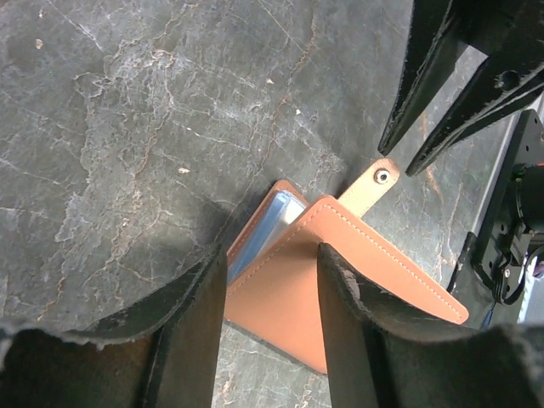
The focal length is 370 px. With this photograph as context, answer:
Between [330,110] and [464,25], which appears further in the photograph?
[330,110]

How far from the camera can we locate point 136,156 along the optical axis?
16.3cm

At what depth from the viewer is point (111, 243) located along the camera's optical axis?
0.511 feet

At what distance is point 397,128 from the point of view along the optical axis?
206mm

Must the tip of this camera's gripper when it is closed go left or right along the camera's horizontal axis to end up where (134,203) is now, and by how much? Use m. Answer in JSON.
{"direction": "left", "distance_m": 0.060}

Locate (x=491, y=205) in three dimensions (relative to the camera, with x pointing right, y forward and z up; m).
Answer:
(0.203, 0.335, -0.001)

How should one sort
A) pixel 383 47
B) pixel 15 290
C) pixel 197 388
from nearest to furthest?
pixel 197 388
pixel 15 290
pixel 383 47

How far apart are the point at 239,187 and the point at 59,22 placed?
104mm

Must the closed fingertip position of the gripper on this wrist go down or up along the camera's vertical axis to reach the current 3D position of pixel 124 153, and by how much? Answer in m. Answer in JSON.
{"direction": "up", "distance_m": 0.041}

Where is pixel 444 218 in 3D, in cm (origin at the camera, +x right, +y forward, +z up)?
(14.1, 29.7, -1.2)

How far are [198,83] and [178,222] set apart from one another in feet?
0.23

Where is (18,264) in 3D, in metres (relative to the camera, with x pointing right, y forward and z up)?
(-0.095, 0.137, -0.023)

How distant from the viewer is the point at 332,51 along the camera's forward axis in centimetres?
23.3

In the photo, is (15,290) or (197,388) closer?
(197,388)

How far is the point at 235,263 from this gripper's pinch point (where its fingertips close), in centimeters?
3.8

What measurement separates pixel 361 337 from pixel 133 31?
16.1cm

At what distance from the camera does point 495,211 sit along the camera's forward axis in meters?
0.33

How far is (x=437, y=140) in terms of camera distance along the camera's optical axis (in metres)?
0.19

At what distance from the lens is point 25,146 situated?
0.14m

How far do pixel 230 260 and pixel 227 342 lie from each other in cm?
4.1

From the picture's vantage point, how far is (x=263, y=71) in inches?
7.97

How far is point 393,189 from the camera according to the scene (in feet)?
0.86

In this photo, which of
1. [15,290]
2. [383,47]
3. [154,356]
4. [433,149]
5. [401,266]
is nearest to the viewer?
[154,356]

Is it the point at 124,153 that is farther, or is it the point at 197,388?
the point at 124,153

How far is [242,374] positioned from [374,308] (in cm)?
13.0

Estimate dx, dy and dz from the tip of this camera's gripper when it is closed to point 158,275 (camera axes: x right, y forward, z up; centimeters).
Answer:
(-5.1, 1.7, -1.3)

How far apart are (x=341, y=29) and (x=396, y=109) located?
0.08 metres
